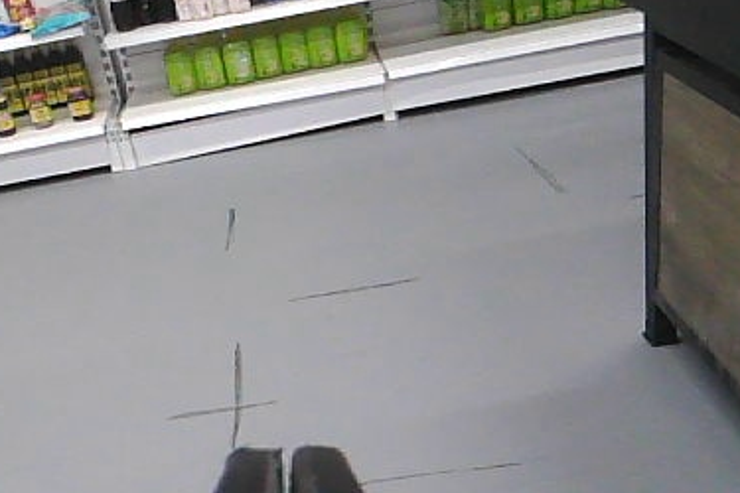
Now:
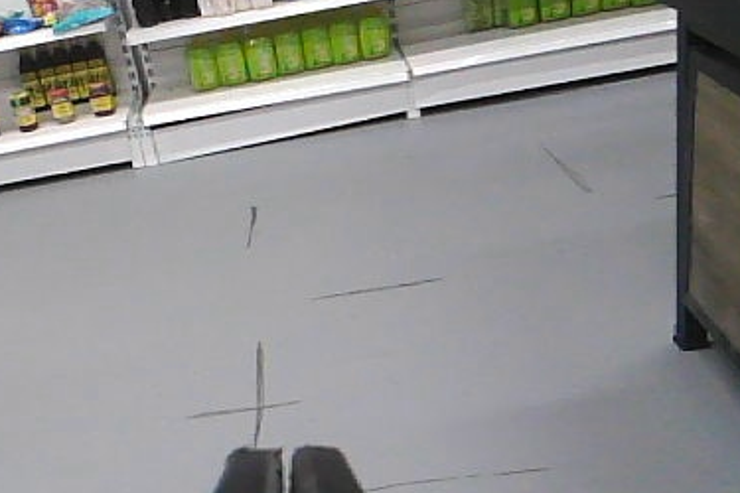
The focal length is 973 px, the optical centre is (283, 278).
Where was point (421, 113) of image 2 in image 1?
[398, 116]
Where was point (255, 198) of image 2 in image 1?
[234, 200]
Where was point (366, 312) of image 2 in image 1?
[343, 312]
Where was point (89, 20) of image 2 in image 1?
[67, 25]
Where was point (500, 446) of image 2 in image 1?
[475, 442]
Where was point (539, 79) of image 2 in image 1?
[514, 82]
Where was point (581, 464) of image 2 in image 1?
[554, 458]
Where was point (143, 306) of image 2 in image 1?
[122, 309]
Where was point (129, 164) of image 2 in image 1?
[107, 168]
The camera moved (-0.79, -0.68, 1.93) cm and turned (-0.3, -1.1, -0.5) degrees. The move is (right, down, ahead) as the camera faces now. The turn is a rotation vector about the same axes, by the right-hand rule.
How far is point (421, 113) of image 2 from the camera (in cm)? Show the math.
Match in image 1: (398, 116)
Lens distortion: small
Without the rotation = (398, 116) rotated by (0.3, 1.1, 0.5) degrees = (419, 111)
Disparity in x = 419 − 421 = -2 px, too small to triangulate
Estimated depth ≈ 327.9 cm
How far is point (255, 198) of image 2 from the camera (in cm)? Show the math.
Match in image 1: (234, 200)
Lens distortion: small
Without the rotation = (234, 200) rotated by (0.3, 1.1, 0.5) degrees = (253, 195)
Disparity in y = 195 − 198 = -3 px, too small to triangulate
Estimated depth ≈ 284.5 cm
